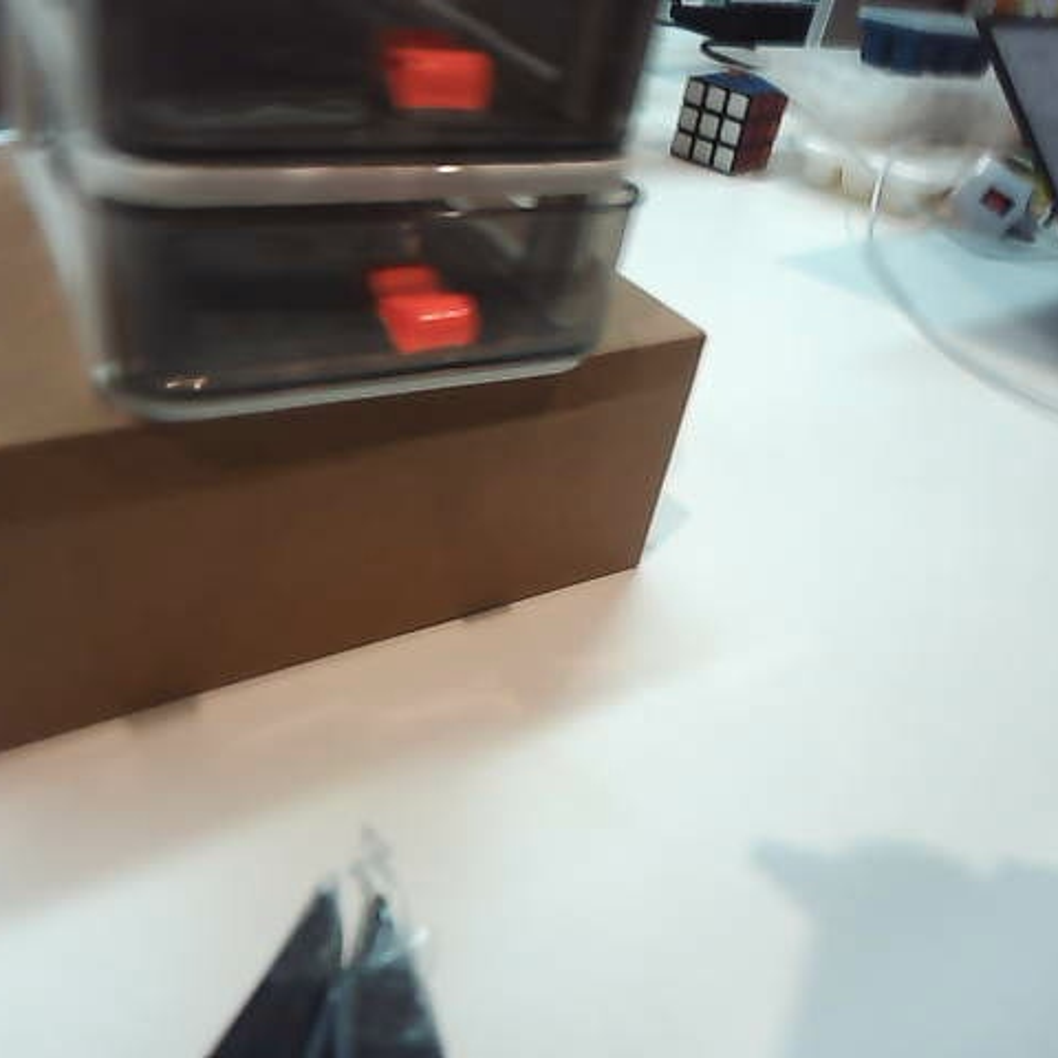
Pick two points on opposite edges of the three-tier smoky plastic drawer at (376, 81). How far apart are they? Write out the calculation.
Physical size ≈ 13.1 cm
Edges: (69, 81), (635, 81)
Size in pixels = 635 − 69 = 566 px
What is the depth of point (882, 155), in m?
0.75
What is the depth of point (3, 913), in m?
0.23
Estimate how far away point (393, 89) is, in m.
0.22
